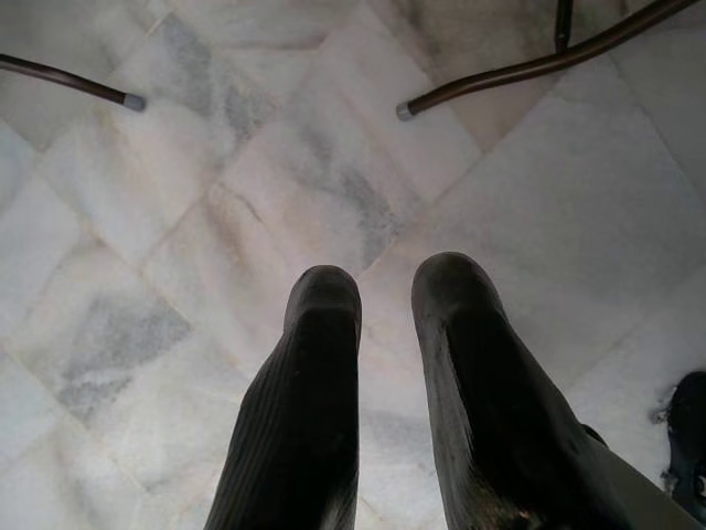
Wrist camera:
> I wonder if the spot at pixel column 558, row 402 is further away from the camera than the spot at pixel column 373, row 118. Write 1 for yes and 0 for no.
0
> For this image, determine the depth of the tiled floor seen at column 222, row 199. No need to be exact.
74 cm or so.
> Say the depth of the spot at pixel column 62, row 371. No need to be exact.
Around 76 cm.
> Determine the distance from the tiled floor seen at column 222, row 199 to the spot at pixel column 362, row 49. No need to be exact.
approx 33 cm
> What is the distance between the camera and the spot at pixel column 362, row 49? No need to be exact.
It's 72 cm away.
